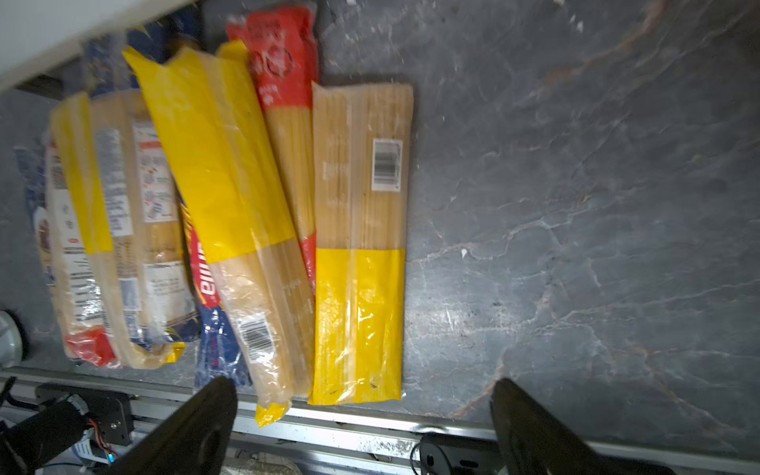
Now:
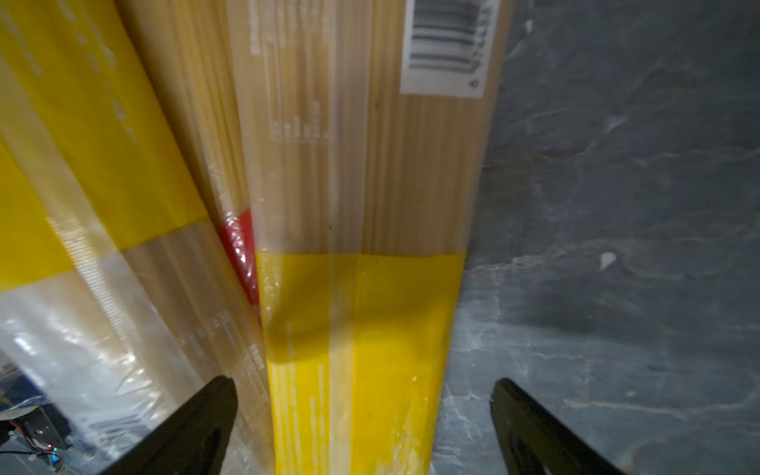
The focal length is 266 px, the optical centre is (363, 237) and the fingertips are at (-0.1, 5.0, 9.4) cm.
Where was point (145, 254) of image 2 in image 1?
[276, 248]
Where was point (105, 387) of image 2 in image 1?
[254, 306]
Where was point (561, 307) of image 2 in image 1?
[451, 277]
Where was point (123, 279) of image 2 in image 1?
[269, 257]
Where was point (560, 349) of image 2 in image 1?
[455, 300]
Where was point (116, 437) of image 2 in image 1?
[251, 333]
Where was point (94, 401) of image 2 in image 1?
[247, 313]
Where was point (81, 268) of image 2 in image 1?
[257, 251]
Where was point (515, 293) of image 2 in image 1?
[431, 272]
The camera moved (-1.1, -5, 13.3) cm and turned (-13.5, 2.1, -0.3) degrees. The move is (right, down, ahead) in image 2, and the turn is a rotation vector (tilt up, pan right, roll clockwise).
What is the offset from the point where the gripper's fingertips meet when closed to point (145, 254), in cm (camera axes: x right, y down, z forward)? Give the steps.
Same point in image 1: (276, 248)
Lens distortion: small
With the camera's turn undone = (276, 248) rotated by (13.5, -2.1, 0.3) degrees = (263, 184)
Disparity in x = 263 - 145 = 118 px
Pixels from centre = 263 - 363 = -100 px
Depth = (focal length × move right - pixels from centre × move ahead) / disparity = (266 × (-1.1) - (-100) × 13.3) / 118 = (-292.6 - (-1330)) / 118 = 1037.4 / 118 = 8.8 cm
Right of the camera = (x - centre x) × depth / focal length = (145 - 363) × 8.8 / 266 = -7.2 cm
Down from the camera = (y - centre y) × depth / focal length = (254 - 237) × 8.8 / 266 = 0.6 cm
From the fingertips = (right, down, depth) - fingertips = (-7.2, 0.6, 8.8) - (-0.1, 5.0, 9.4) = (-7.1, -4.4, -0.6) cm
Would the fingertips close on that exact spot? no
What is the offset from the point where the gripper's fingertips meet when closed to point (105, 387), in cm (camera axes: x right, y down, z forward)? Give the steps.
Same point in image 1: (254, 306)
Lens distortion: small
With the camera's turn undone = (254, 306) rotated by (13.5, -2.1, 0.3) degrees = (246, 242)
Disparity in y = 242 - 387 = -145 px
Pixels from centre = 242 - 237 = 5 px
Depth = (focal length × move down - pixels from centre × move ahead) / disparity = (266 × (-5) - 5 × 13.3) / (-145) = (-1330 - 66.5) / (-145) = -1396.5 / (-145) = 9.6 cm
Right of the camera ≈ -9.3 cm
Down from the camera ≈ 5.1 cm
From the fingertips = (right, down, depth) - fingertips = (-9.3, 5.1, 9.6) - (-0.1, 5.0, 9.4) = (-9.2, 0.1, 0.2) cm
Would the fingertips close on that exact spot? no
